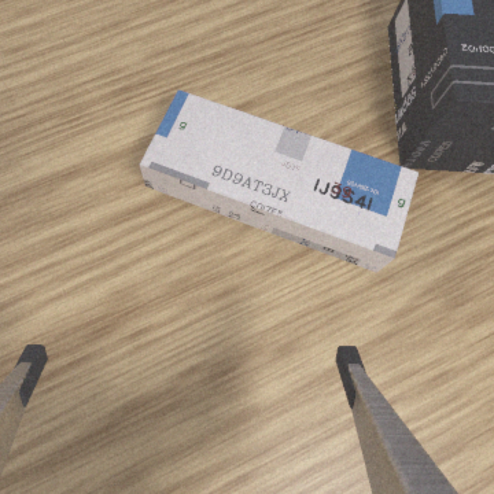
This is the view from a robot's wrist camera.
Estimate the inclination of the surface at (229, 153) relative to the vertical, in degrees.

90

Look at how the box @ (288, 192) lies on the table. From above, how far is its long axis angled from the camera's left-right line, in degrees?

20

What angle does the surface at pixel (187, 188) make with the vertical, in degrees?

1

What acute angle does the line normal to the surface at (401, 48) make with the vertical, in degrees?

90

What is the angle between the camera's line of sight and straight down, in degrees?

20

